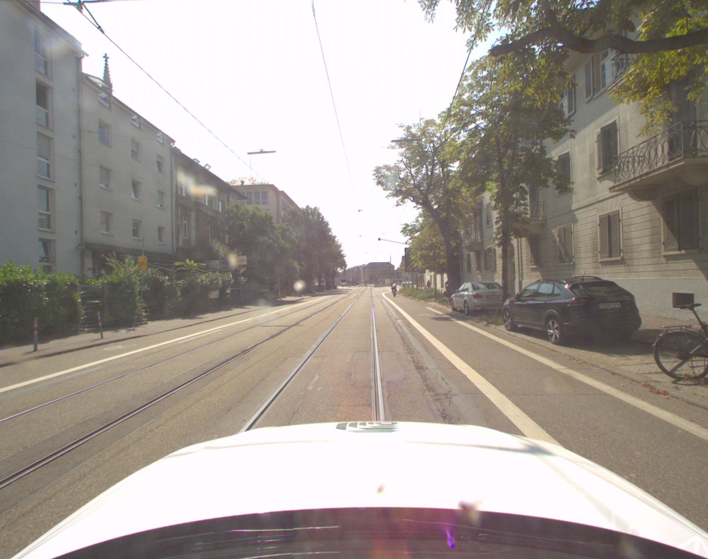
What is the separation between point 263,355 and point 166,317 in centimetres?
1517

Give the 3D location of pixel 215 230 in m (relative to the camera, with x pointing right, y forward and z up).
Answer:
(-14.96, 41.07, 5.24)

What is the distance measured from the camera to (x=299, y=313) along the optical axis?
66.7 feet

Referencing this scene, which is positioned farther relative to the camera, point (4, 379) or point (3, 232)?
point (3, 232)

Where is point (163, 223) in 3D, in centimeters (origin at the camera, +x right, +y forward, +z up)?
(-1548, 3096, 448)

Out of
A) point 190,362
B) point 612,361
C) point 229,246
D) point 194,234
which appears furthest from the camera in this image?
point 229,246

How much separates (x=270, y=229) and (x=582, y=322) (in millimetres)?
35578

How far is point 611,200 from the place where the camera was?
46.5 ft

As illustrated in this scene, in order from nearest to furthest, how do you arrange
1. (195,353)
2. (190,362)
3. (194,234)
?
(190,362)
(195,353)
(194,234)

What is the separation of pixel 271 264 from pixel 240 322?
2045 centimetres

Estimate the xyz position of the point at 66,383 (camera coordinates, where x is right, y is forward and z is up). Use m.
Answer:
(-4.79, 6.37, -1.72)

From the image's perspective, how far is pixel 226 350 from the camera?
9.04 metres

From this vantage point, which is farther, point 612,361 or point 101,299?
point 101,299

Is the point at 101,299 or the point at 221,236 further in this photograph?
the point at 221,236

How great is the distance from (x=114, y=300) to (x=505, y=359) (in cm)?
1584

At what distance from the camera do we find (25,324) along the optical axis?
12.0 meters

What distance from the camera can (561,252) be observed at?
17971 mm

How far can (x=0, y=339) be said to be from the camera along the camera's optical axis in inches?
442

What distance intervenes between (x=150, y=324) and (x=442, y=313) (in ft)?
44.3

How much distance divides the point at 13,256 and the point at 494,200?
21728 millimetres

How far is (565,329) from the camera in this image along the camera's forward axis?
8190 mm

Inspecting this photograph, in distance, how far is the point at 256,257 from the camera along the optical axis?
3678 centimetres

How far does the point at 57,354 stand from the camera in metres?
10.1
